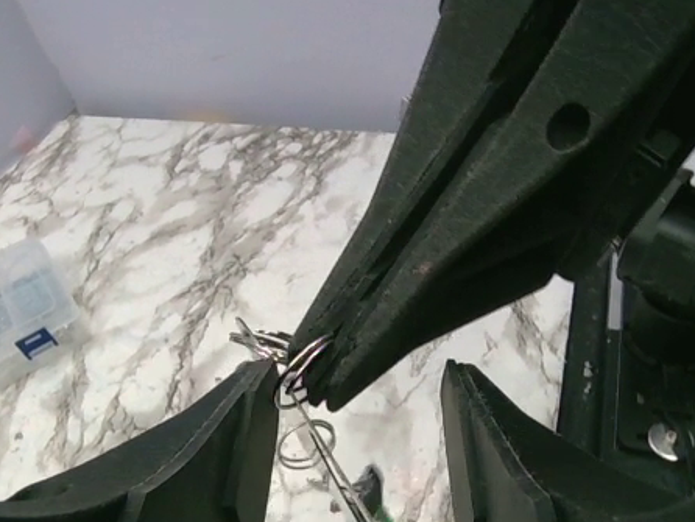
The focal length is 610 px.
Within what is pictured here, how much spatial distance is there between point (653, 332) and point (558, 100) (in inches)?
14.21

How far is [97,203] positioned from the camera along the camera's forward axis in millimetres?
728

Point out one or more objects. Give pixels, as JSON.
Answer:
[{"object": "dark-headed key", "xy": [370, 488]}, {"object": "keyring", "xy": [360, 518]}]

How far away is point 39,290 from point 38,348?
0.199 feet

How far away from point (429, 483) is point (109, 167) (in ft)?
1.880

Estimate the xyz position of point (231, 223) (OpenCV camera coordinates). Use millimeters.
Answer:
(-122, -39, 662)

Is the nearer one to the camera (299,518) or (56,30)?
(299,518)

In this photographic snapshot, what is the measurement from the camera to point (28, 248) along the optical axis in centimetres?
62.7

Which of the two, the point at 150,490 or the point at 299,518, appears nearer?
the point at 150,490

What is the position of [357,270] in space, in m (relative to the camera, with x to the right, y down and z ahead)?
(0.002, 0.002, 0.136)

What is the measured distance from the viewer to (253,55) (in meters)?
0.768

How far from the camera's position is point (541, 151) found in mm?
122

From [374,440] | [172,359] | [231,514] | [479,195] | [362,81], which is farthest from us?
[362,81]

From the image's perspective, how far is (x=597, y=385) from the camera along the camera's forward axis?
0.453m

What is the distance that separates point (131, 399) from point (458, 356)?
0.274 m

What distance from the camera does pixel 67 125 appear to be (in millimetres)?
879

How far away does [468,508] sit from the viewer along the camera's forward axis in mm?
114

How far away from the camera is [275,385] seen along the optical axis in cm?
14.3
